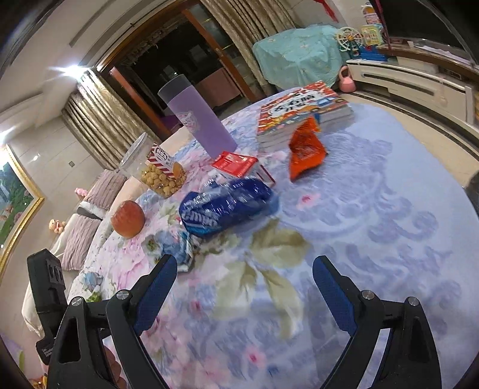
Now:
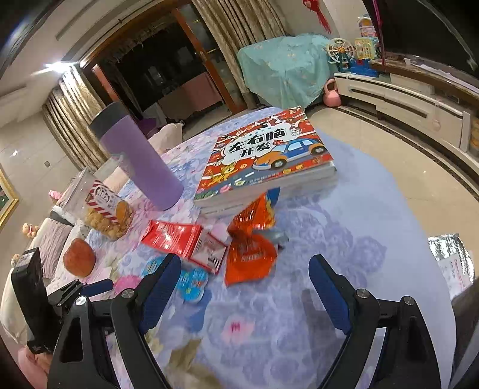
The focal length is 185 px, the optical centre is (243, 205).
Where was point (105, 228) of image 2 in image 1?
[160, 185]
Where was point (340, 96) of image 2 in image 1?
[354, 81]
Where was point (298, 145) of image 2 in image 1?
[325, 100]
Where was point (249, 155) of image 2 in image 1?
[291, 109]
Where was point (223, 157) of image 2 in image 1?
[271, 114]
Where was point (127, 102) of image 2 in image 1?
[148, 100]
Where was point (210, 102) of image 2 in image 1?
[229, 97]
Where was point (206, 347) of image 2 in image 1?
[285, 219]
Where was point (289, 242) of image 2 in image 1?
[330, 151]
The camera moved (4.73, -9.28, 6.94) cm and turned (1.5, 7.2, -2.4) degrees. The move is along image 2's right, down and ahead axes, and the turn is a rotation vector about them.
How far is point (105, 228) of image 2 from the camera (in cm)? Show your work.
In image 1: (160, 185)
Lens distortion: too large to triangulate
Depth by eye: about 29.7 cm
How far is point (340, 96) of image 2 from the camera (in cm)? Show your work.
In image 1: (354, 81)
Lens distortion: too large to triangulate
Depth by eye: about 125.6 cm
